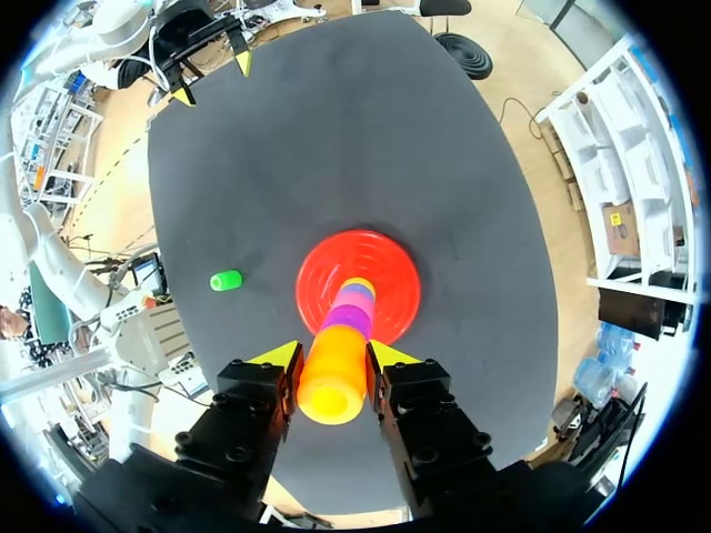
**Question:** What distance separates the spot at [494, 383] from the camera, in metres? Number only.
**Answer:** 0.30

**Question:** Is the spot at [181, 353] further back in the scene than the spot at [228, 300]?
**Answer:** Yes.

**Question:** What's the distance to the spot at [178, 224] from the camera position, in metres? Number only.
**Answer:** 0.36

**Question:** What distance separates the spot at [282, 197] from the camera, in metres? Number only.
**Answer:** 0.34

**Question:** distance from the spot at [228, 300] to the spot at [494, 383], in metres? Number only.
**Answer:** 0.48

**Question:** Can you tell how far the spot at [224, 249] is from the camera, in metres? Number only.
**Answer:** 0.35

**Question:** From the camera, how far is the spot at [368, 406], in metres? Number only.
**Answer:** 0.32

